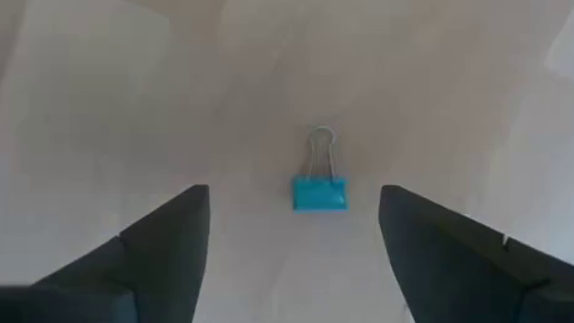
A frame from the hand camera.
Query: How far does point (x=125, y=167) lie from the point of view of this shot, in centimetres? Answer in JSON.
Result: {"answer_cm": 11.5}
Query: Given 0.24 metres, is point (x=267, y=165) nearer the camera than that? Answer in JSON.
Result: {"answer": true}
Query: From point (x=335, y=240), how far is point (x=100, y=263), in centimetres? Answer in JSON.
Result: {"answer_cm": 8.7}
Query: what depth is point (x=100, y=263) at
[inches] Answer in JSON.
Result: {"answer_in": 2.4}
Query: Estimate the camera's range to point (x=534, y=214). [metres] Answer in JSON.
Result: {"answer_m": 0.147}
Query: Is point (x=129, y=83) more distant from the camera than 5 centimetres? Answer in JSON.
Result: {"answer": true}
